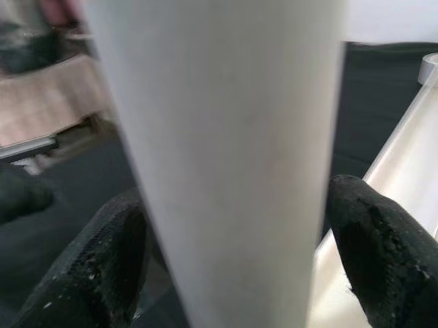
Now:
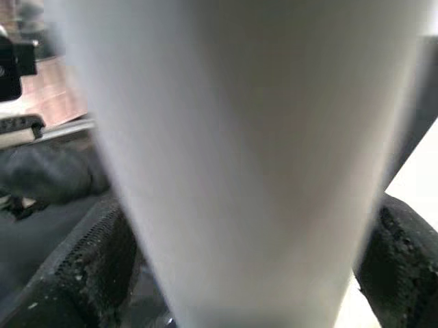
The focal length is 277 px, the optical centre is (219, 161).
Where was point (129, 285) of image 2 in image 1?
on the gripper
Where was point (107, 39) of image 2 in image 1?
out of view
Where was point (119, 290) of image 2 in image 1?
on the gripper
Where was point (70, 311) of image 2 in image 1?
on the gripper
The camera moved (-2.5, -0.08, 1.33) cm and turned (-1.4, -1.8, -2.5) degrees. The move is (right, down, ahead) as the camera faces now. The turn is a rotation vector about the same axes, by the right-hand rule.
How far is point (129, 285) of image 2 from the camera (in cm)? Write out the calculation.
Same point in image 1: it moves with the camera, so can't triangulate
Estimated depth ≈ 7.3 cm
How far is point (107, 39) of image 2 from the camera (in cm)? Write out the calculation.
Same point in image 1: out of view, so can't triangulate
Estimated depth ≈ 4.0 cm
